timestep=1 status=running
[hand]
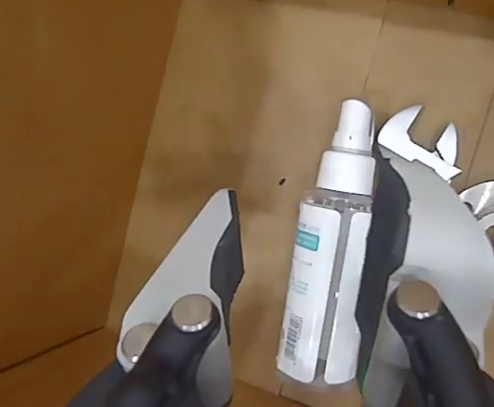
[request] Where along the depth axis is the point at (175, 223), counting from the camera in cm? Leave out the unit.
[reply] 27.5
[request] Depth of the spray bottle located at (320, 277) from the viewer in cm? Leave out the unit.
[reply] 19.8
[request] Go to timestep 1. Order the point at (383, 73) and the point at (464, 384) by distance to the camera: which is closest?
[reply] point at (464, 384)
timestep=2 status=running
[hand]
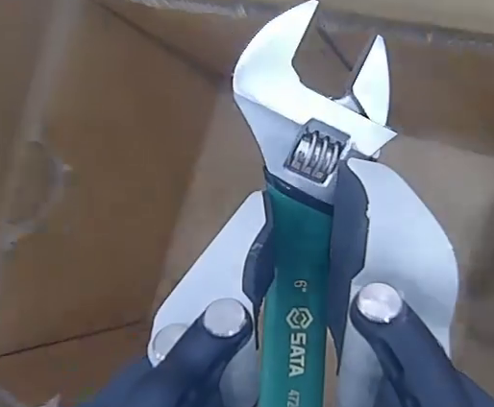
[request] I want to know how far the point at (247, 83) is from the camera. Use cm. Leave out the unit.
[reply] 13.0
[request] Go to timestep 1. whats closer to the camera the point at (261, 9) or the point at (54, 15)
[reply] point at (54, 15)
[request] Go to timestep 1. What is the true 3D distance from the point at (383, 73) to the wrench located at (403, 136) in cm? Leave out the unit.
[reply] 3.5
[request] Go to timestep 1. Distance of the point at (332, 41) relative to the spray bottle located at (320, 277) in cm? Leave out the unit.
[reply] 12.3
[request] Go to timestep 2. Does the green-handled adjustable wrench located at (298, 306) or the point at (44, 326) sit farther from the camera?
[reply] point at (44, 326)
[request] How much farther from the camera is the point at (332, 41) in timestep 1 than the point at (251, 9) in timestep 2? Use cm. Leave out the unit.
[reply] 3.2
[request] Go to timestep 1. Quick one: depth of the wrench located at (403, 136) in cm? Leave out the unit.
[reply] 21.7
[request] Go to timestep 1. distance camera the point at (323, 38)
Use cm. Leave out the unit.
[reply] 23.6
